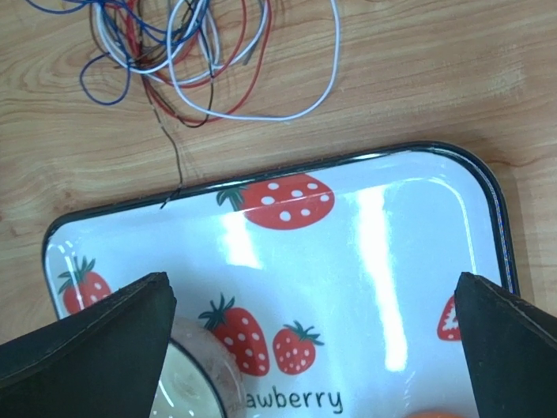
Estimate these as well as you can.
In terms of distance to the camera, which is greater: the spot at (141, 300) or the spot at (440, 122)? -> the spot at (440, 122)
Checking: how far is the spot at (78, 220) from my camera right now in centimetres? -> 39.8 cm
Tell me the distance between the camera and the spot at (540, 236). Report lengths in centimetres. -> 27.2 cm
Where along the depth axis is the spot at (106, 370), counting from the camera in centimetres? -> 10.3 cm
Report the depth value at the spot at (68, 401). Report lengths in centimetres. -> 8.9 cm
